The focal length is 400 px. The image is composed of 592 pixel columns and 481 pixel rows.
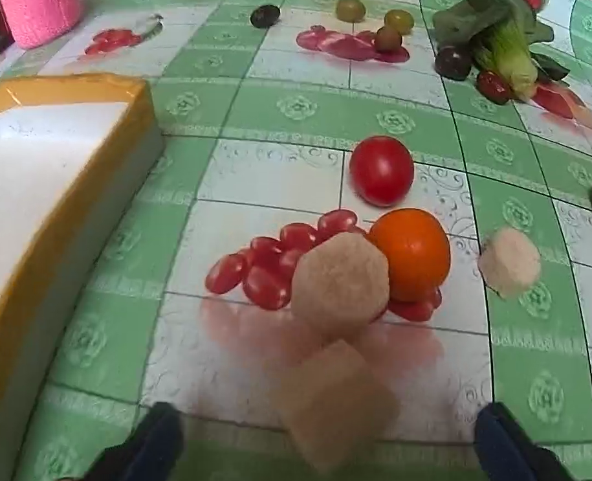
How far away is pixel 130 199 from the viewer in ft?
0.58

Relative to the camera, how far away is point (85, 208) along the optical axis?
0.450ft

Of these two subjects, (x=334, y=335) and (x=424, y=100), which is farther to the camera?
(x=424, y=100)

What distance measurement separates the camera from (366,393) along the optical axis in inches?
3.98

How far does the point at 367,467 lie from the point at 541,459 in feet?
0.22

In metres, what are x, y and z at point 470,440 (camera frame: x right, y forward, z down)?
(0.064, 0.123, 0.073)

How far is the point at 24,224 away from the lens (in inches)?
6.73

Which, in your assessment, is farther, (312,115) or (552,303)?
(312,115)

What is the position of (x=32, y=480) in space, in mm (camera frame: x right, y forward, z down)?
(-103, 105, 84)

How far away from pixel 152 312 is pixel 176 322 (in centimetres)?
1.1

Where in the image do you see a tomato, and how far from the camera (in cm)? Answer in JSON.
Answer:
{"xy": [382, 171], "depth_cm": 16.7}

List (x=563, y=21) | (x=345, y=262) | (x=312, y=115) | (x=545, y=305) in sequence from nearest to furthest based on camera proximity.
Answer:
(x=345, y=262), (x=545, y=305), (x=312, y=115), (x=563, y=21)

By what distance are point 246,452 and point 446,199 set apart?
149mm

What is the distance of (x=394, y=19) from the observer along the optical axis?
0.29m

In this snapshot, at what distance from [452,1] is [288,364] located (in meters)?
0.41

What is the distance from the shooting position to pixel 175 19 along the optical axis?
1.014ft

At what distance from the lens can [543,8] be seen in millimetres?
344

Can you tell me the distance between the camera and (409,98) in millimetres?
240

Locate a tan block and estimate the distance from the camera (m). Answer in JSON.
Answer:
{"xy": [336, 410], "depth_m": 0.099}

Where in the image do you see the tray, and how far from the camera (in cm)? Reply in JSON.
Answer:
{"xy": [35, 96], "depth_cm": 18.5}
